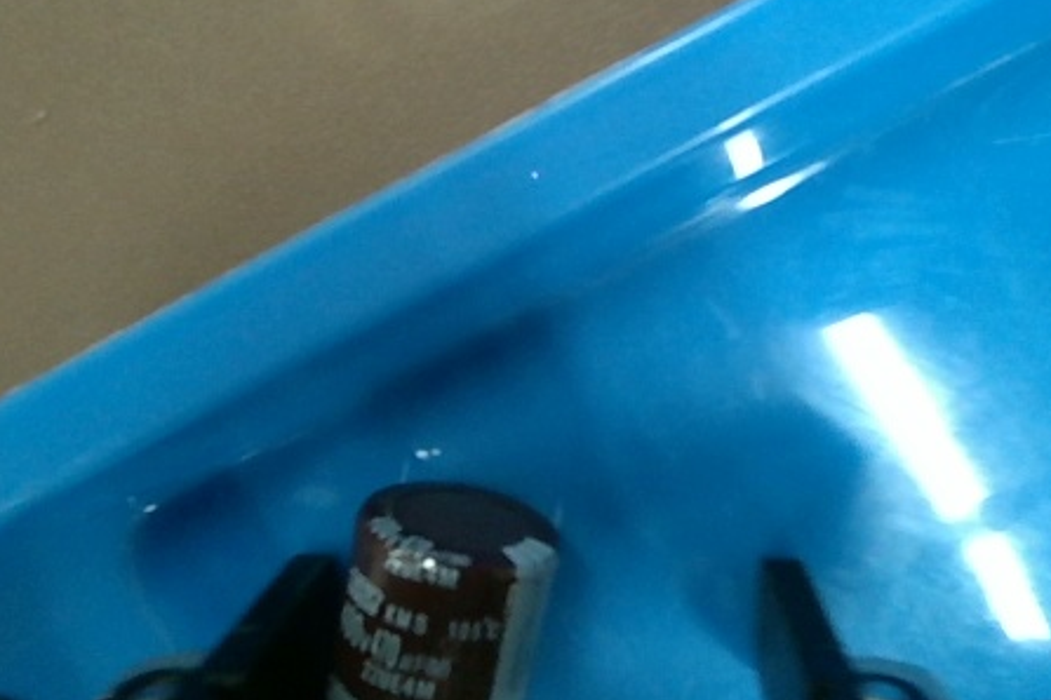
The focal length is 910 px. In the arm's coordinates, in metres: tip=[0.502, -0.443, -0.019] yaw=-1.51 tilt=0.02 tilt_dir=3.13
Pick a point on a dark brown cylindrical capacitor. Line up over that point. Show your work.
Dark brown cylindrical capacitor: at (452, 562)
Going straight down, the gripper lands at: (547, 622)
Gap right in the image: about -0.009 m
Gap up in the image: about 0.030 m
Image right, in the arm's axes = (cos(yaw), sin(yaw)) = (cos(-1.51), sin(-1.51)) = (0.061, -0.998)
Image up, in the arm's axes = (-sin(yaw), cos(yaw)) = (0.998, 0.061)
Move = gap right * image right + gap up * image up = -0.009 * (0.061, -0.998) + 0.030 * (0.998, 0.061) = (0.029, 0.011) m
New position = tip + move = (0.502, -0.443) + (0.029, 0.011) = (0.531, -0.432) m
Length of the move = sqrt(0.029^2 + 0.011^2) = 0.031 m
Lined up to begin with (within 0.02 m)? 0.031 >= 0.02, so no
